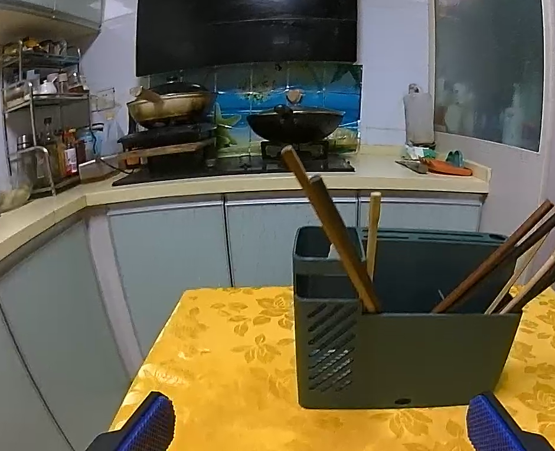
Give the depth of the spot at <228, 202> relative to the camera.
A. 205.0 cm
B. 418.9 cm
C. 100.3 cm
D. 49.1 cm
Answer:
C
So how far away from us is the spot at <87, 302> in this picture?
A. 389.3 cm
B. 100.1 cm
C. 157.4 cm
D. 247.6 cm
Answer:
B
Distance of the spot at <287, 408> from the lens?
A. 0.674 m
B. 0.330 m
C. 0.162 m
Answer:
B
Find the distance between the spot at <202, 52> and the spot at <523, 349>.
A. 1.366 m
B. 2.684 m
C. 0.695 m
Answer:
A
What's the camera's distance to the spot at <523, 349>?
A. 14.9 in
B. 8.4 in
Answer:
A
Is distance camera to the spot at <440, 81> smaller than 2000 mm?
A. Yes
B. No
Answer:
A
